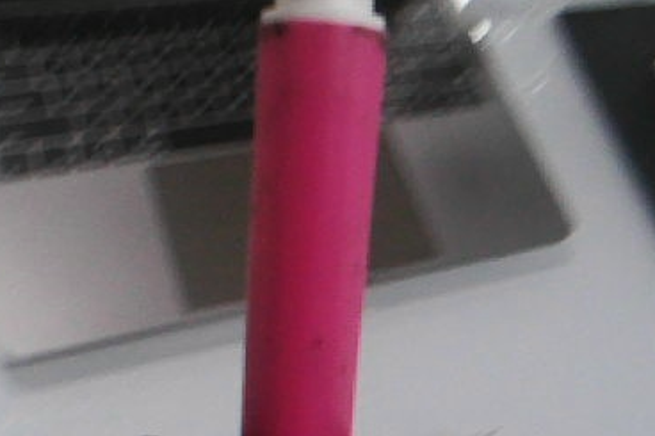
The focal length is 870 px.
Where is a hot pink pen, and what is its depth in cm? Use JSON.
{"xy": [323, 32], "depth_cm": 9.1}
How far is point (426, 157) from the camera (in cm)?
48.1
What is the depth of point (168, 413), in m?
0.39
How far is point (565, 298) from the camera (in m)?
0.46
